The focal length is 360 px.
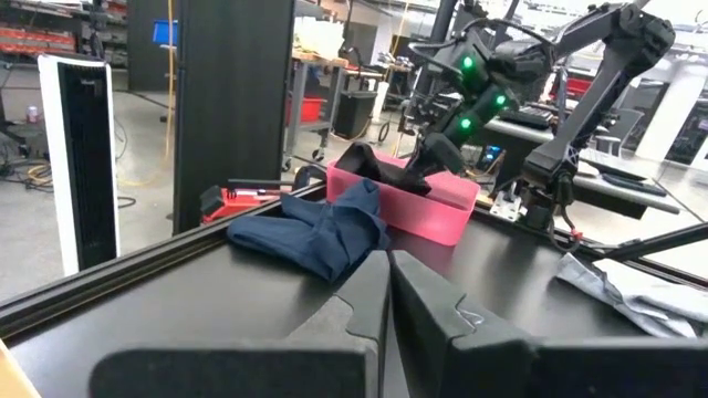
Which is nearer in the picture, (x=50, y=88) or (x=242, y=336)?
(x=242, y=336)

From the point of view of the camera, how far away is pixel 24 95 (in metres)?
2.959

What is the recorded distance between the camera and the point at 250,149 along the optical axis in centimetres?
187.1

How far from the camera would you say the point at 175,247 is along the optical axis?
406 millimetres

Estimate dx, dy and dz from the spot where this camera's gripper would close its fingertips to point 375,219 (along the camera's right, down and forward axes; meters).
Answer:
(0.014, 0.004, 0.368)

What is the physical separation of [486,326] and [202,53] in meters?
1.733

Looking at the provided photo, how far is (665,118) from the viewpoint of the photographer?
4.059 m

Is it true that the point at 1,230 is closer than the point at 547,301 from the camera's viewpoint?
No

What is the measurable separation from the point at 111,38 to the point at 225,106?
14.532ft

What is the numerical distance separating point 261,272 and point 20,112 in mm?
3596

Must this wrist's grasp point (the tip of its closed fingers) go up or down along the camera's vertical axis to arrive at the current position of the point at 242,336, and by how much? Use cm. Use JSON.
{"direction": "down", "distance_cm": 10.4}

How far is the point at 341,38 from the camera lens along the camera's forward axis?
323.9 cm

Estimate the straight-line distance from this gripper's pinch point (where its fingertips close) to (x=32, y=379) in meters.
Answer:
0.301

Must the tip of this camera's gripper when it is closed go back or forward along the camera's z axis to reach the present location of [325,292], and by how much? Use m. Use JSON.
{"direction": "forward", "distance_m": 0.297}

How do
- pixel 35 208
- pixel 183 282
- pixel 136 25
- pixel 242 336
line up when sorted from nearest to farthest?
1. pixel 242 336
2. pixel 183 282
3. pixel 35 208
4. pixel 136 25

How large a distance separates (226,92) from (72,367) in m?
1.575

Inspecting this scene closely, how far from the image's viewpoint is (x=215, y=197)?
5.409 ft

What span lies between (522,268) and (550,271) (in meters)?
0.048

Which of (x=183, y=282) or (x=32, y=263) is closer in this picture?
(x=183, y=282)

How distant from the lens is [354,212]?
465 millimetres

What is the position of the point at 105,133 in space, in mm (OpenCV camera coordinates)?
(-801, -220, 1130)

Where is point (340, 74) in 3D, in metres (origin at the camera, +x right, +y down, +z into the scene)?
(-0.164, -1.240, 3.472)

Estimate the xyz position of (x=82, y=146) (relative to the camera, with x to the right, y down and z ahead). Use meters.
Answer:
(-0.855, -0.174, 1.103)

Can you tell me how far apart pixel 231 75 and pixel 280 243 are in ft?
4.745

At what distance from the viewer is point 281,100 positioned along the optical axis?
6.207 ft

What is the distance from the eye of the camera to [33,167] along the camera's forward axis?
7.596 feet

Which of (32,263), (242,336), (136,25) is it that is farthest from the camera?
(136,25)
